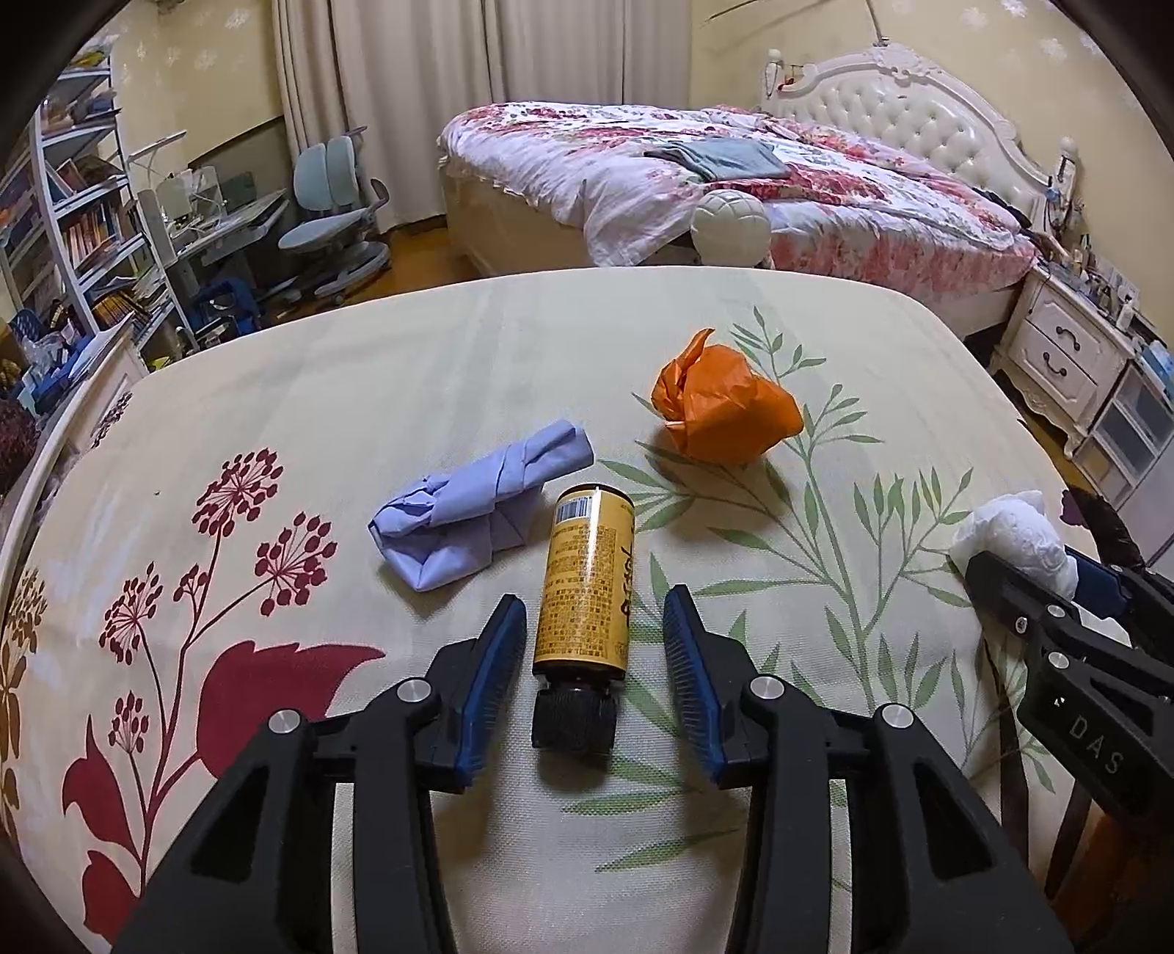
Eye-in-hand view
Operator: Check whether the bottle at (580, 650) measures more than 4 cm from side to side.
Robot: no
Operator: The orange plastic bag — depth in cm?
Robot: 12.3 cm
